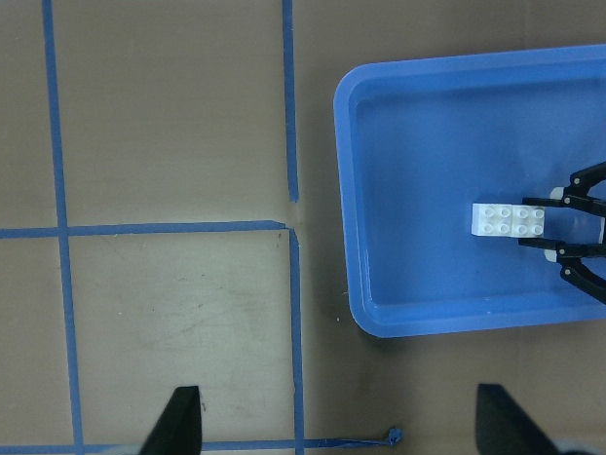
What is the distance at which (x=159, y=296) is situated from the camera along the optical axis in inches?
19.04

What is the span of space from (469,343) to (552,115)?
252mm

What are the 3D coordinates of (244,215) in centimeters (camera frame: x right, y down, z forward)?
(-6.2, -1.2, 47.3)

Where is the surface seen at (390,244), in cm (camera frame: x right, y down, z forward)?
(9.1, 1.7, 47.1)

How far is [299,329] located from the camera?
0.483 m

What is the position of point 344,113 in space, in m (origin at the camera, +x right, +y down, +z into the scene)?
(0.039, -0.109, 0.429)

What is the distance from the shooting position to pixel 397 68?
424 mm

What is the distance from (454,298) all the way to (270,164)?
0.788 ft

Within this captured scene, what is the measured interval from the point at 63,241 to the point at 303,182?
26.1 centimetres

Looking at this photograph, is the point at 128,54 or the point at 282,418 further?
the point at 282,418

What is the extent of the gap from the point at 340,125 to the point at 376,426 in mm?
324

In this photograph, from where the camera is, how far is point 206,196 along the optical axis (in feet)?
1.549

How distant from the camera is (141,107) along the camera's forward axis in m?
0.464

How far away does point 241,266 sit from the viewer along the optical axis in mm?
478

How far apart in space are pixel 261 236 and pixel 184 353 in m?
0.153

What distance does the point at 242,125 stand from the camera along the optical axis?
0.464 m

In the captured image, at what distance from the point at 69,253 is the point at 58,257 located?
0.040ft

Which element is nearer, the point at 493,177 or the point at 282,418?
the point at 493,177

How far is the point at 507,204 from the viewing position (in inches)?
18.17

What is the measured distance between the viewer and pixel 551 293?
0.472 m
